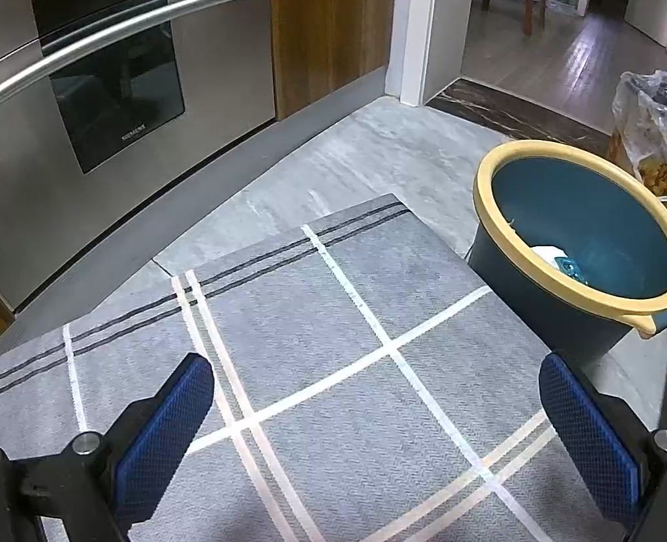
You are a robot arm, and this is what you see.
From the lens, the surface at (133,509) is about 6.5 cm away.
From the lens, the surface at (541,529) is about 20.3 cm away.
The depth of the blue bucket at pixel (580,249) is 49.1 cm.
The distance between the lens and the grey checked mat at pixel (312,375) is 29.1 cm.
